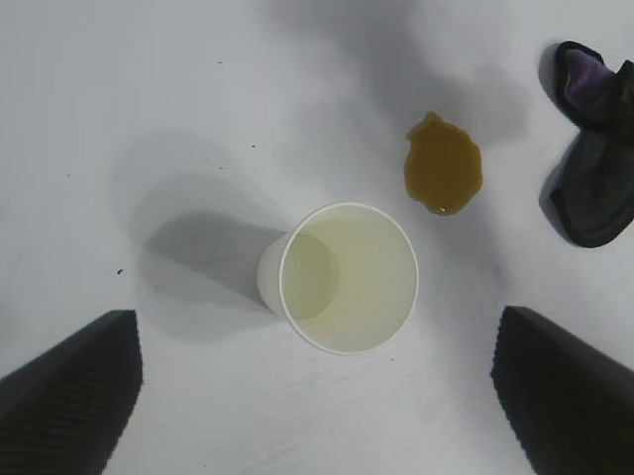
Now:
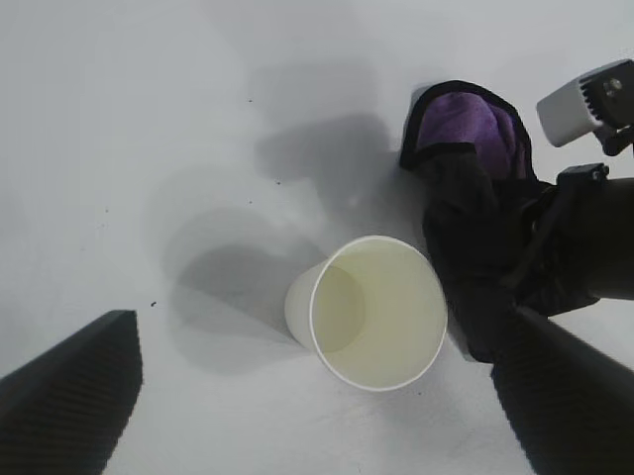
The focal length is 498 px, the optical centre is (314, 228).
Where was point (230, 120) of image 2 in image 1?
[197, 81]
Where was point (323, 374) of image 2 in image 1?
[296, 341]
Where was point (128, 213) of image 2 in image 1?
[90, 178]
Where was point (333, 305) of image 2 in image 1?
[306, 272]
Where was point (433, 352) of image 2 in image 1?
[404, 319]
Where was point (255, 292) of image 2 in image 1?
[225, 260]
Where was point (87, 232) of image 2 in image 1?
[47, 197]
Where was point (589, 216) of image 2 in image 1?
moved
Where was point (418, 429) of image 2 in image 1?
[390, 394]
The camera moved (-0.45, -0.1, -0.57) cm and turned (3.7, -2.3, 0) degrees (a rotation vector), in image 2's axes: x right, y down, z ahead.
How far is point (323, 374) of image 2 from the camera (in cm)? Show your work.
Match in image 1: (296, 341)
Lens distortion: small
With the camera's turn undone = (296, 341) rotated by (-3.7, 2.3, 0) degrees = (316, 375)
Shift in x = 316 - 323 = -7 px, too small to triangulate
Depth ≈ 30.1 cm
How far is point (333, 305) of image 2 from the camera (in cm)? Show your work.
Match in image 1: (306, 272)
Lens distortion: small
With the camera's turn undone = (306, 272) rotated by (-3.7, 2.3, 0) degrees = (326, 305)
Shift in x = 326 - 333 = -7 px, too small to triangulate
Depth ≈ 30.8 cm
